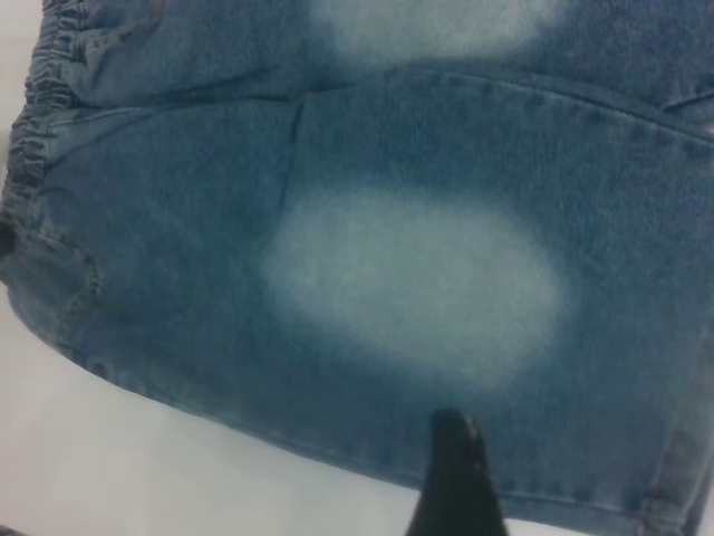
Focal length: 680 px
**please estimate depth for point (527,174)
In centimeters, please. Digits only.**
35.3

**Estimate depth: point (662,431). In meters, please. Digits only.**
0.319

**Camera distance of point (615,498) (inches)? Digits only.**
12.6

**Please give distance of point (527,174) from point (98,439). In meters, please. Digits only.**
0.326

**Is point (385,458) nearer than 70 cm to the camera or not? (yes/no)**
yes

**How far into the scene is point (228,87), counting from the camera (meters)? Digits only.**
0.447

